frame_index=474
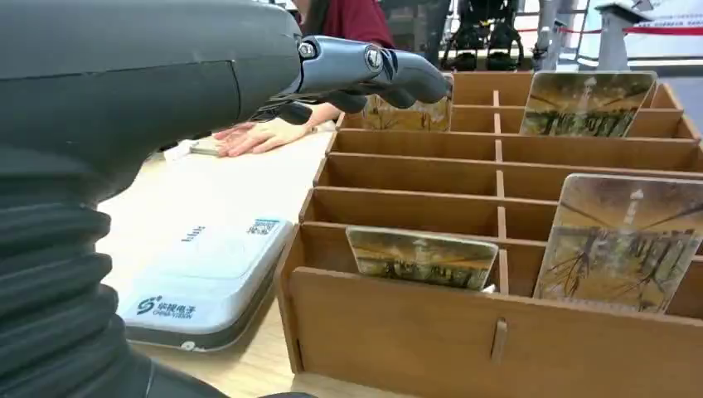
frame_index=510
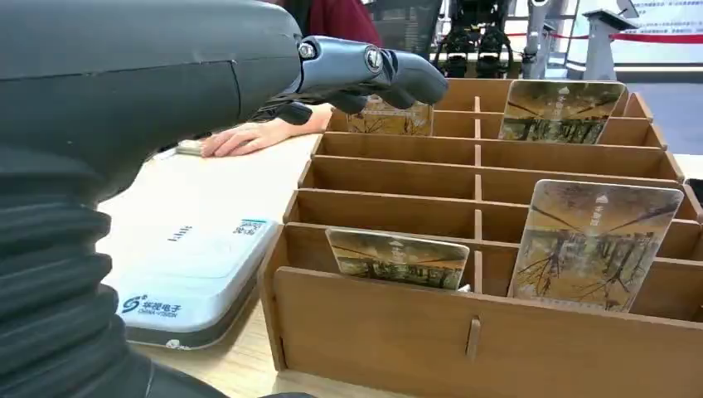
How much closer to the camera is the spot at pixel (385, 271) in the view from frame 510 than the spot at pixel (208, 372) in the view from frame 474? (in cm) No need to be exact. 4
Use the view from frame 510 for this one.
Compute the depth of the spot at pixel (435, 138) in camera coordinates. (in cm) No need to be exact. 21
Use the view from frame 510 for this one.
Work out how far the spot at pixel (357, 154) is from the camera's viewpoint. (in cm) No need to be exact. 22
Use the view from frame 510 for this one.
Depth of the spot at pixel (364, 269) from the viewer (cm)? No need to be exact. 15
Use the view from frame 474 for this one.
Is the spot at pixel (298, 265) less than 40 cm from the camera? Yes.
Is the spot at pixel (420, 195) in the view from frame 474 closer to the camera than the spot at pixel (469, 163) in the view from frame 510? Yes.
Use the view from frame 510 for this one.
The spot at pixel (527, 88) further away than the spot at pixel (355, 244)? Yes.
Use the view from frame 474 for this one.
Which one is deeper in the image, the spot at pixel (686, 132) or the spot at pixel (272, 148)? spot at pixel (272, 148)
